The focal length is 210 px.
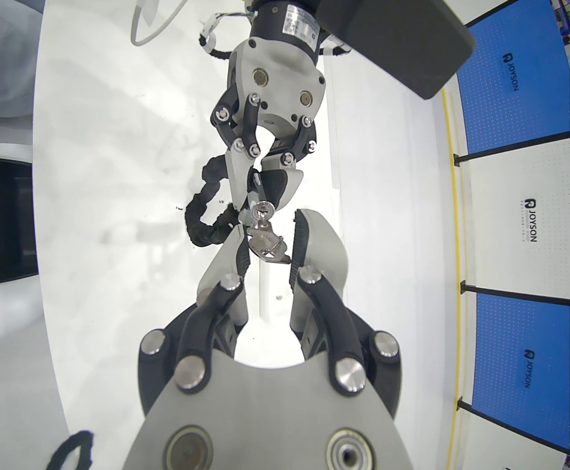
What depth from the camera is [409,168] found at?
1.911 meters

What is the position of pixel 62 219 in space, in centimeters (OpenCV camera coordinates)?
(-33.9, -0.8, 31.3)

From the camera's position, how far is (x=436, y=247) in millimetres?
2130

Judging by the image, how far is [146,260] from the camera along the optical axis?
37.2 cm

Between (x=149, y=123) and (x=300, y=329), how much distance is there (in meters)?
0.441

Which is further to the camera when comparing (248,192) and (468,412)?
(468,412)

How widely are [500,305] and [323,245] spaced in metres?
3.263

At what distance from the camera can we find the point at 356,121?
154.4 centimetres

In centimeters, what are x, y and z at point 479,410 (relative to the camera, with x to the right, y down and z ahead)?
(242.2, 224.4, 220.9)

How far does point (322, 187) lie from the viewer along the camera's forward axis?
52.4 centimetres

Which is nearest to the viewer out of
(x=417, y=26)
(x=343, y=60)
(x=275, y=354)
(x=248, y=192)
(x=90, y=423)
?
(x=417, y=26)

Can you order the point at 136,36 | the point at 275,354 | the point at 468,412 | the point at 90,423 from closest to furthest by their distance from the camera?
1. the point at 90,423
2. the point at 136,36
3. the point at 275,354
4. the point at 468,412

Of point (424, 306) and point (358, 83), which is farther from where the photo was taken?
point (424, 306)

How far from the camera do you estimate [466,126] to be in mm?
2245

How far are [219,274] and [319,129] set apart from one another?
1.847 feet

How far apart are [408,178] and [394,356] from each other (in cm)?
219.3

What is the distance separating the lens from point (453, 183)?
7.620ft

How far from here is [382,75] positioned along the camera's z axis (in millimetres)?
1746

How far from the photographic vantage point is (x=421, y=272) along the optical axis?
196.4 centimetres

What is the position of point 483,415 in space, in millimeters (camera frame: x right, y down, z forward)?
(2458, 2292, 2166)

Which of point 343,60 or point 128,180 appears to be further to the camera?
point 343,60

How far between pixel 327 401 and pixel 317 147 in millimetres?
580

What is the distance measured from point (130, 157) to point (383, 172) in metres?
1.764
